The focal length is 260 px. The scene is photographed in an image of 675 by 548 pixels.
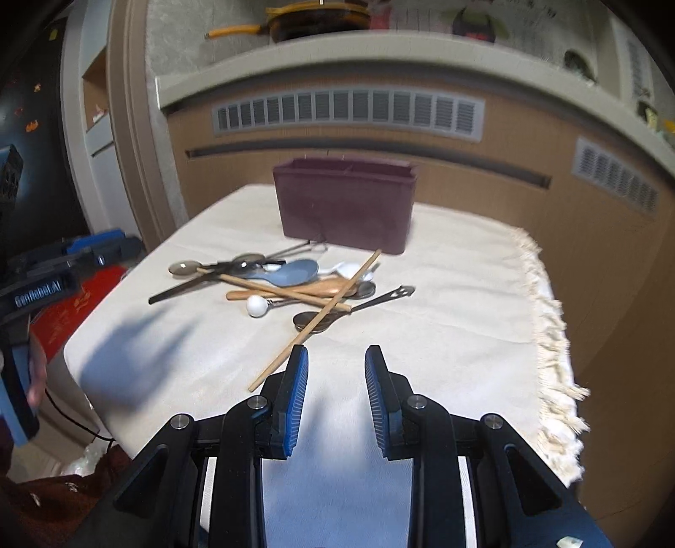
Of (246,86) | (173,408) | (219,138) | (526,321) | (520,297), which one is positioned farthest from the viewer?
(219,138)

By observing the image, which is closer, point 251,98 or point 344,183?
point 344,183

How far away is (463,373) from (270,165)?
1.778 feet

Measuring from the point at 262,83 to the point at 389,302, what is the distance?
50.3 cm

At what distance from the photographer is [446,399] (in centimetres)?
17.6

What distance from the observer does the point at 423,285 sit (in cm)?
28.1

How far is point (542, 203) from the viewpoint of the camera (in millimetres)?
352

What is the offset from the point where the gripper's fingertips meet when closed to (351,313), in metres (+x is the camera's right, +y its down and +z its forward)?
(0.014, -0.009, 0.123)

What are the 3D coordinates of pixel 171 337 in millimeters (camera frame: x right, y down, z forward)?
(-173, 54, 231)

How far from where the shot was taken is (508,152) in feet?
1.093

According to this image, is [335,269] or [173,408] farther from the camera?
[335,269]

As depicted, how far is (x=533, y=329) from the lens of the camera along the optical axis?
214mm

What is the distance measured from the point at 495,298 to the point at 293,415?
266 millimetres

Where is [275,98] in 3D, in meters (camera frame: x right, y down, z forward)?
(-0.123, -0.382, 0.416)

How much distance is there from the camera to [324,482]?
13.4 cm

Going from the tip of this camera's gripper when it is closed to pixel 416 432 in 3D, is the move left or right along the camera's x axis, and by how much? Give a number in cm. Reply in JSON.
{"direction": "right", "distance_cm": 2.4}

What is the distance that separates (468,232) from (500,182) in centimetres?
12.8

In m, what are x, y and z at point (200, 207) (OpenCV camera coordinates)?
(-0.409, -0.237, 0.683)

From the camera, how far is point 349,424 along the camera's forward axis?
0.167 m

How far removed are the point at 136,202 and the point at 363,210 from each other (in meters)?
0.721

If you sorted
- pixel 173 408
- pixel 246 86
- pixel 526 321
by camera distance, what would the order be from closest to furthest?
pixel 173 408 → pixel 526 321 → pixel 246 86

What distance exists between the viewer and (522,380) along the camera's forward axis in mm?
175

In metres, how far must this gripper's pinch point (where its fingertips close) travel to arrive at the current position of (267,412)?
0.059

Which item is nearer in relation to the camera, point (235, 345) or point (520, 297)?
point (235, 345)

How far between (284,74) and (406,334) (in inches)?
20.15

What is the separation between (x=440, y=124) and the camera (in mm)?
354

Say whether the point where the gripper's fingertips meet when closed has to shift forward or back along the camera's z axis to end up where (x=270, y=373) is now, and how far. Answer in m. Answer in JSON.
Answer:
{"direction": "forward", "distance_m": 0.074}
